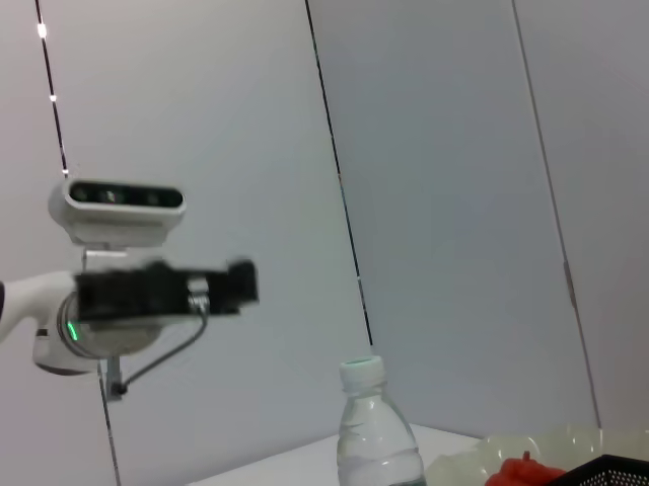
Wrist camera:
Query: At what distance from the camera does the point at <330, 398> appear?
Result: Roughly 0.952 m
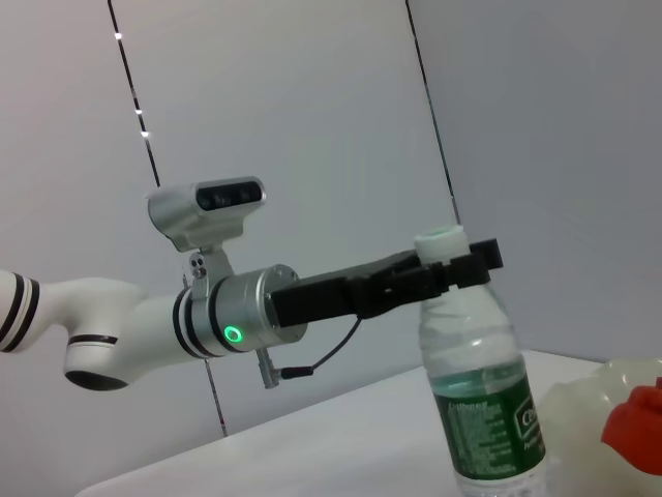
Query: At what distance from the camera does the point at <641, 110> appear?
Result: Roughly 0.604 m
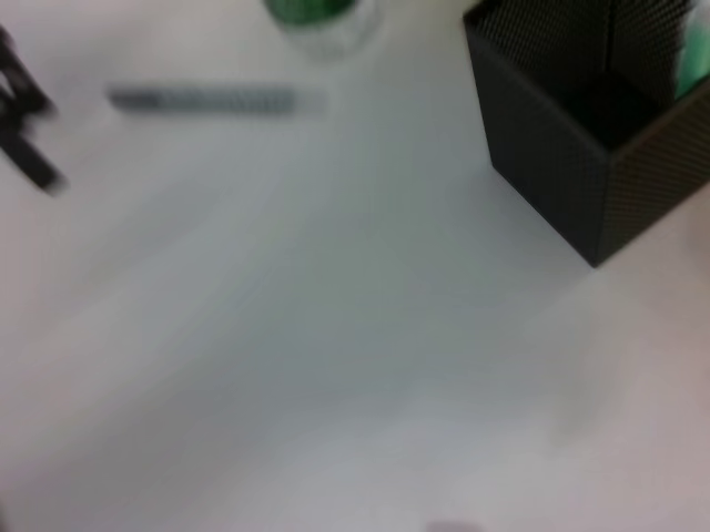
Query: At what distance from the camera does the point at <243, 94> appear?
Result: Roughly 0.350 m
